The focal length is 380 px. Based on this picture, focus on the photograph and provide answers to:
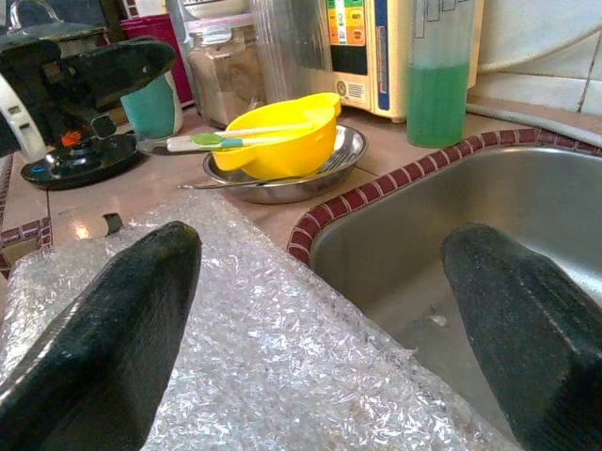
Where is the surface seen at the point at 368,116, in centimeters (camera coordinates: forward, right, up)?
(50.4, 9.1, 14.1)

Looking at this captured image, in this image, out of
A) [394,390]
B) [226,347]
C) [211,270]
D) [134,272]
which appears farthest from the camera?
[211,270]

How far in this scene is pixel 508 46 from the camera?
46.2 centimetres

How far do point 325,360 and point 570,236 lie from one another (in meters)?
0.362

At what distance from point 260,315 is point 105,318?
0.452ft

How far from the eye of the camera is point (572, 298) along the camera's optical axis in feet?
0.207

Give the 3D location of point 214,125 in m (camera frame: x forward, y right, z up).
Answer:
(0.575, -0.128, 0.146)

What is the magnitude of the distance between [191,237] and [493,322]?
0.072 m

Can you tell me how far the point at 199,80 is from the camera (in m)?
0.530

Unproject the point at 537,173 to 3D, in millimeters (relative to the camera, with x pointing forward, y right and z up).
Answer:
(395, 250, 51)

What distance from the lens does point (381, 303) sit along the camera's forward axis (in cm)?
40.0

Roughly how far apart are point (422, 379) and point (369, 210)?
21.2 cm

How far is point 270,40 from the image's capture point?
0.470 metres

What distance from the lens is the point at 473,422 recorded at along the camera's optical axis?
0.132 metres

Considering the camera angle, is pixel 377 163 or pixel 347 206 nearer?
pixel 347 206

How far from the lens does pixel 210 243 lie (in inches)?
10.41

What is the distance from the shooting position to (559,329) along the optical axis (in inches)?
2.37

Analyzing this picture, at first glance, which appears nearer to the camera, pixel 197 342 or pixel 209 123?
pixel 197 342

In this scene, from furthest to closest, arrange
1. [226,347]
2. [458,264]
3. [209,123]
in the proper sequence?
[209,123]
[226,347]
[458,264]

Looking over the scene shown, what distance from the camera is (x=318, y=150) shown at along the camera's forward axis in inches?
13.25

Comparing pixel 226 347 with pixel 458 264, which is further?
pixel 226 347

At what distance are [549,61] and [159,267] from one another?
1.685 feet

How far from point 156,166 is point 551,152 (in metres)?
0.446
